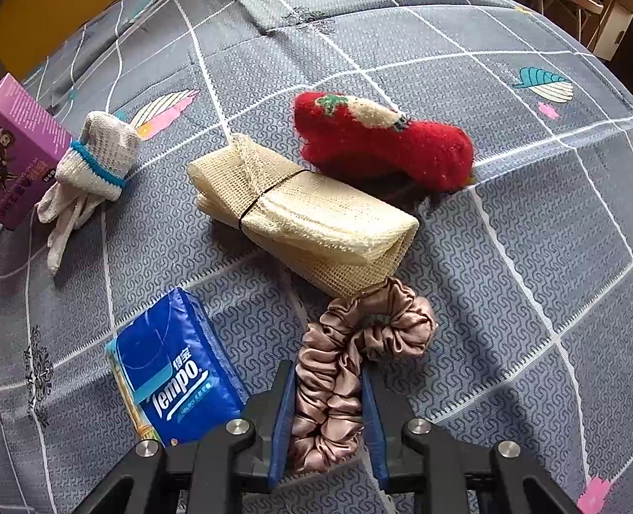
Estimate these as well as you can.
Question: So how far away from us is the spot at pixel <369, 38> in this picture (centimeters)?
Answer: Approximately 20.3 centimeters.

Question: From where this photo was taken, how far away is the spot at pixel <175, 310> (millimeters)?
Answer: Approximately 111 millimeters.

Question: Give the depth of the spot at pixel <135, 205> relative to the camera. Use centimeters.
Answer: Approximately 16.7 centimeters.

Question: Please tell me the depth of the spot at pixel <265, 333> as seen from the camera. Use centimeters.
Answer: I'd estimate 12.8 centimeters.

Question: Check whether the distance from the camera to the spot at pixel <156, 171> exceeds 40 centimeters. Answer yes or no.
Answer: No

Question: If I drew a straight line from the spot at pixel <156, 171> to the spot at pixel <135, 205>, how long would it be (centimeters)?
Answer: Best guess: 2.7 centimeters.

